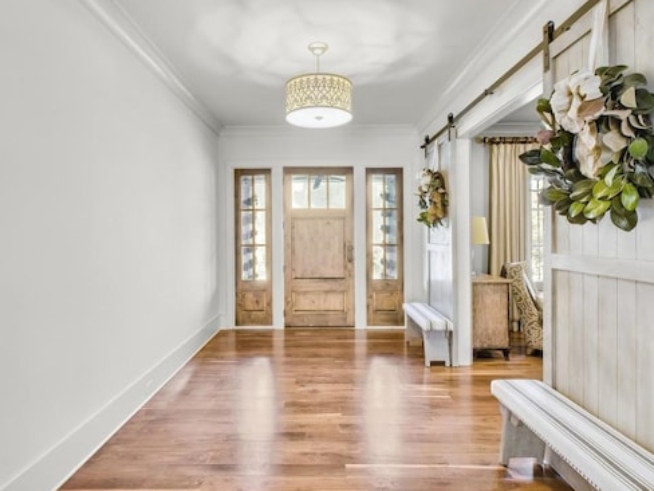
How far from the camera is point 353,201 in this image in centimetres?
604

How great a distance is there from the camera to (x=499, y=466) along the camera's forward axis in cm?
249

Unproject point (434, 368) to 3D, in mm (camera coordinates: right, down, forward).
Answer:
(996, 1134, 4276)

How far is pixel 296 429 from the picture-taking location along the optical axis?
9.51ft

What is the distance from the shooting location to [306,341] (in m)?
5.33

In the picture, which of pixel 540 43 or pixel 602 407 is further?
pixel 540 43

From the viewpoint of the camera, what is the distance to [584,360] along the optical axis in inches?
86.5

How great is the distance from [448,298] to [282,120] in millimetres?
2877

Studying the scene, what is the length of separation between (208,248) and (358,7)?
11.3 ft

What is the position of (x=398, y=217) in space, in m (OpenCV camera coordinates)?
(0.95, -0.37, 6.11)

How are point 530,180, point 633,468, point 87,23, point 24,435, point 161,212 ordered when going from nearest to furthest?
point 633,468 → point 24,435 → point 87,23 → point 161,212 → point 530,180

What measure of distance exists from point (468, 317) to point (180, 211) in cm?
291

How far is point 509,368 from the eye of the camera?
4293mm

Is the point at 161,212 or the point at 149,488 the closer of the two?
the point at 149,488

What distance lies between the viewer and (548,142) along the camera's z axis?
2.09 metres

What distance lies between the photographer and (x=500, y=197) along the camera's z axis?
19.2 feet

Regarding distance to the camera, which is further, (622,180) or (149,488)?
(149,488)

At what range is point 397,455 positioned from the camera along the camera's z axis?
2581 millimetres

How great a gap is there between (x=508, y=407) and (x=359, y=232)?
387 centimetres

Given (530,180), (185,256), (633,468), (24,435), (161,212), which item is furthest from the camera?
(530,180)

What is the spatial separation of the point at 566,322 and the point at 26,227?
262 centimetres

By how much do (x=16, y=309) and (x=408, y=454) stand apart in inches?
83.2

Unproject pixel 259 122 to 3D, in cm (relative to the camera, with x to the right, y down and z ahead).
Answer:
(-86, -155, 567)
